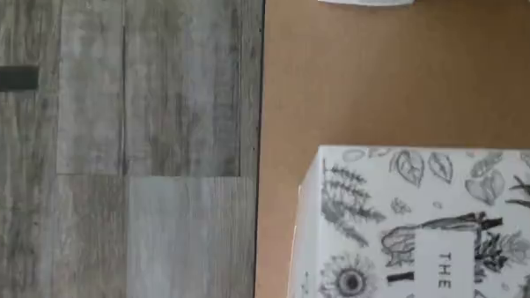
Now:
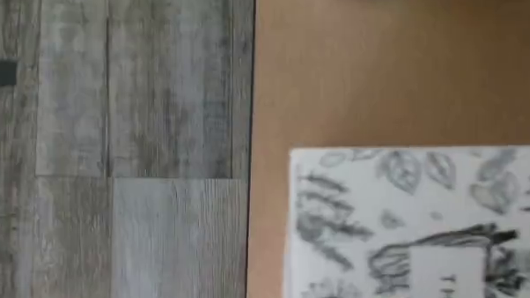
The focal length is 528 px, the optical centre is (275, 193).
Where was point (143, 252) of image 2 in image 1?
[157, 246]
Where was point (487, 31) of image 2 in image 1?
[478, 40]
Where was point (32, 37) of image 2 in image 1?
[52, 44]
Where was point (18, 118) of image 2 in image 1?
[39, 120]
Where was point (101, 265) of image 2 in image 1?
[117, 258]
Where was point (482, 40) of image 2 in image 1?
[473, 49]
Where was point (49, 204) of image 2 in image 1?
[69, 201]
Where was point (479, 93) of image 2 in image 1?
[470, 97]
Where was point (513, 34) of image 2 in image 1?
[502, 44]
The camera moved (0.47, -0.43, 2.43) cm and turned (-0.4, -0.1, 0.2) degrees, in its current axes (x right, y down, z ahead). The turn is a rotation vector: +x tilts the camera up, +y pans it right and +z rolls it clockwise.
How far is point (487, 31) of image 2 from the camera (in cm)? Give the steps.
In image 1: (478, 40)
Lens distortion: small
With the camera's turn undone = (478, 40) rotated by (0.4, 0.1, -0.2) degrees = (479, 35)
Parallax in x = 479 − 487 = -8 px, too small to triangulate
Estimated depth ≈ 29.8 cm
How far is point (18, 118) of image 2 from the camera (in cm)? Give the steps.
In image 1: (39, 120)
Lens distortion: small
With the camera's turn undone = (39, 120) rotated by (0.4, 0.1, -0.2) degrees = (40, 117)
Parallax in x = 40 − 18 = 22 px
Pixels from centre = 40 − 275 = -235 px
Depth = (focal length × move right − pixels from centre × move ahead) ÷ parallax = (528 × 0.47 − (-235) × 2.43) ÷ 22 = (248.16 − (-571.05)) ÷ 22 = 819.21 ÷ 22 = 37.2 cm
